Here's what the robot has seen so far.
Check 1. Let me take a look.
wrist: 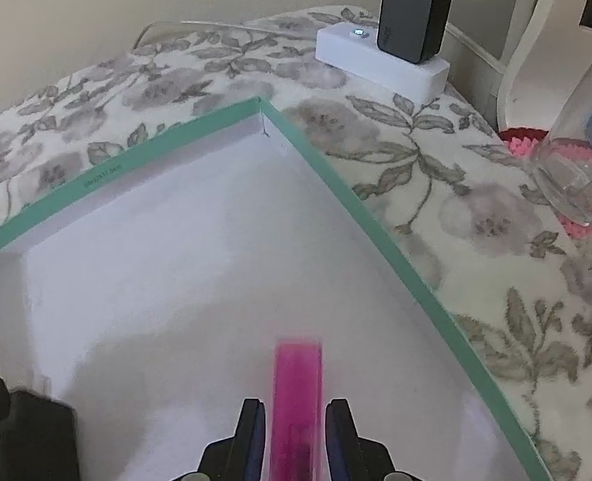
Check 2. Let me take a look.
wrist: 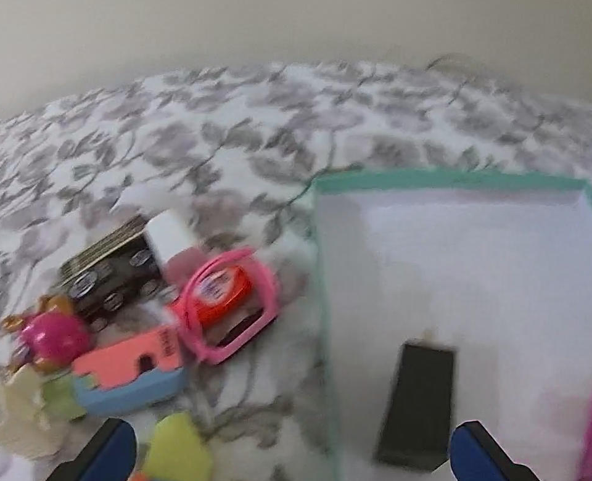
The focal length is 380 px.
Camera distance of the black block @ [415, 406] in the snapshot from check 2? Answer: 139mm, roughly.
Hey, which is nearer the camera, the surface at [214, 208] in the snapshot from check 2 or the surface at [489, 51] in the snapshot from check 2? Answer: The surface at [214, 208] in the snapshot from check 2, by the look of it.
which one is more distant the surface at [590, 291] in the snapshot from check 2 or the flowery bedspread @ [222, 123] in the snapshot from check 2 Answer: The flowery bedspread @ [222, 123] in the snapshot from check 2, by depth.
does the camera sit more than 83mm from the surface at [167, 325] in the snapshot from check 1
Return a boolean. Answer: True
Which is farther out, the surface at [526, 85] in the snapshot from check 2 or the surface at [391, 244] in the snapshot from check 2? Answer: The surface at [526, 85] in the snapshot from check 2 is more distant.
